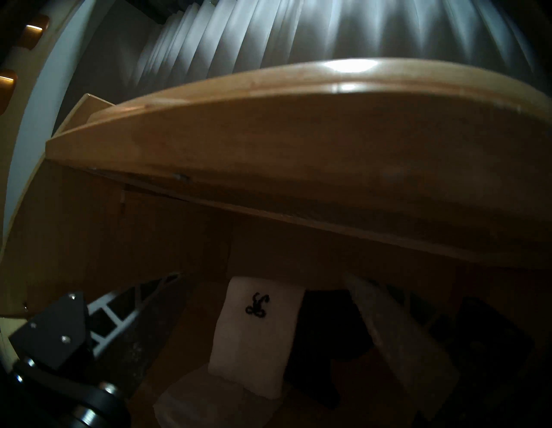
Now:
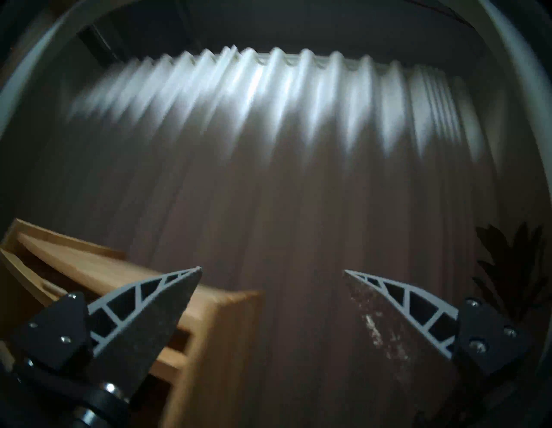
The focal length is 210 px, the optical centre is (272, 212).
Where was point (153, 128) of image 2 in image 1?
[231, 61]
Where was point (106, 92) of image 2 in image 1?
[171, 41]
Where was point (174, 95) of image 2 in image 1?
[247, 22]
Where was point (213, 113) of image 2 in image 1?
[296, 29]
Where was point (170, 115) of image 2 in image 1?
[245, 45]
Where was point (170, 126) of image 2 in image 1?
[248, 56]
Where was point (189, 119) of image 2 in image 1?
[269, 42]
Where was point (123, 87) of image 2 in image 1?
[188, 32]
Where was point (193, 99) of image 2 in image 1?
[271, 20]
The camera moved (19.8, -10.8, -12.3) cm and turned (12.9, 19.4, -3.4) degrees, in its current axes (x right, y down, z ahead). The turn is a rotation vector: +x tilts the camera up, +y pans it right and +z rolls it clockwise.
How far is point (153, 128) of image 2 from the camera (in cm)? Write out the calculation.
In image 1: (231, 61)
Lens distortion: too large to triangulate
Depth by eye ≈ 137.1 cm
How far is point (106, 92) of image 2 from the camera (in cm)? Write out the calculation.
In image 1: (171, 41)
Lens distortion: too large to triangulate
Depth by eye ≈ 165.5 cm
